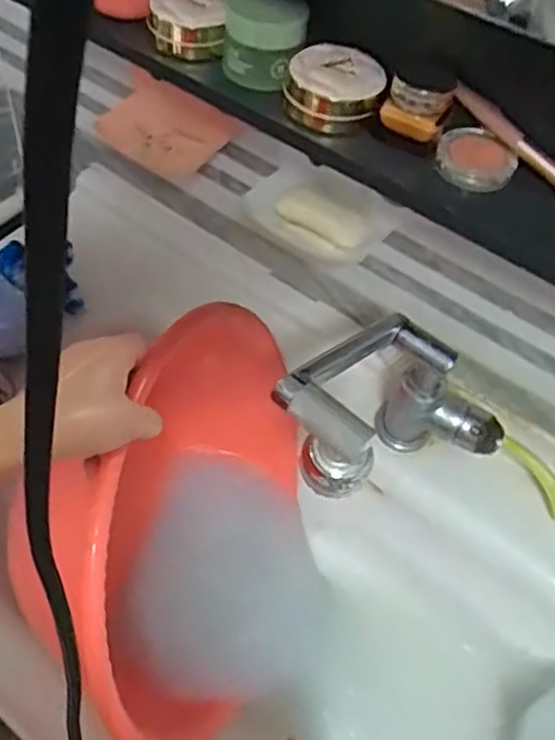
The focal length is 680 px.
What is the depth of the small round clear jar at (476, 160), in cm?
49.4
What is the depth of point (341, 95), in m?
0.498
